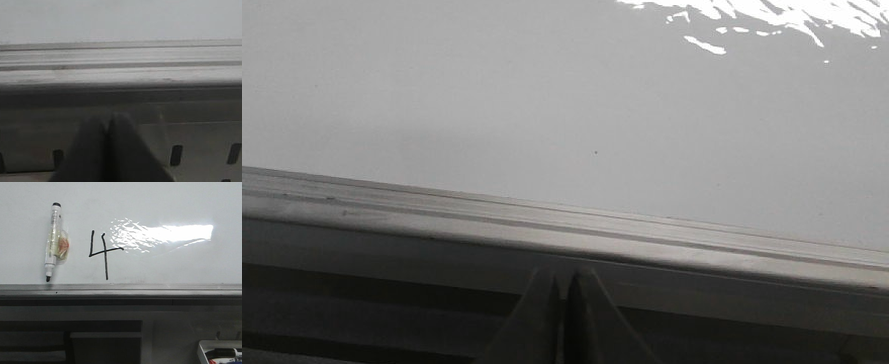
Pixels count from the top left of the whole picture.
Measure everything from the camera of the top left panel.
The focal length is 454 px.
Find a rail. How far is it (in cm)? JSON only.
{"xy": [105, 62], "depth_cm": 19.6}
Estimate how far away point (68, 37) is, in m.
0.202
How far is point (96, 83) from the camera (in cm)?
19.4
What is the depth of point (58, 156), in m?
0.324
